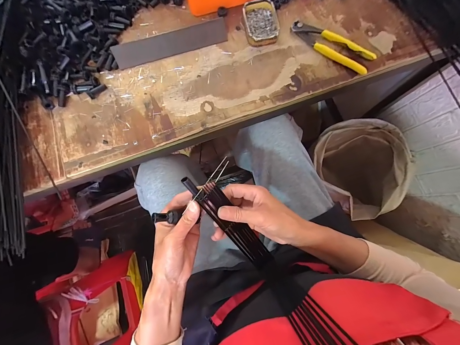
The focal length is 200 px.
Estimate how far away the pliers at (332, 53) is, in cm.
37.8
